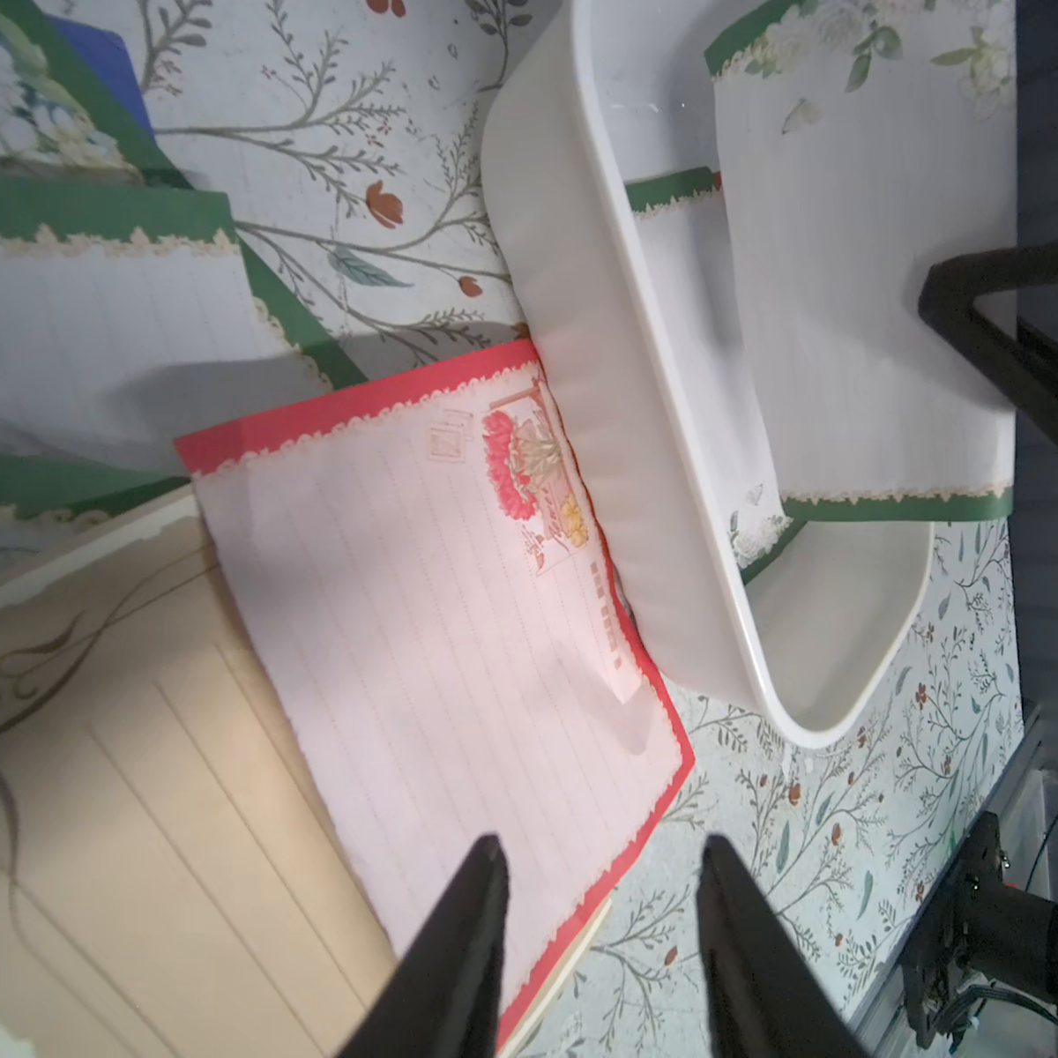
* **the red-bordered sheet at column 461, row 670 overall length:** 0.178 m.
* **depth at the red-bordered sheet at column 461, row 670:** 0.166 m.
